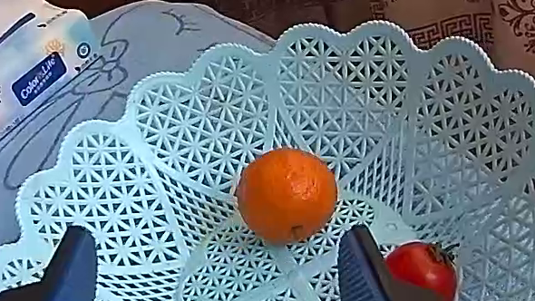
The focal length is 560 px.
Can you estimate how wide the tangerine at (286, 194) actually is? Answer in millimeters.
I'd estimate 40 millimeters.
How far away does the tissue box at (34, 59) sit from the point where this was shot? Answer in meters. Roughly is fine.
It's about 0.42 meters away.
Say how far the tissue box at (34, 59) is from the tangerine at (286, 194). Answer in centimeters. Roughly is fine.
They're about 27 centimeters apart.
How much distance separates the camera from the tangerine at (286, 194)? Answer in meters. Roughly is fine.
It's roughly 0.22 meters from the lens.
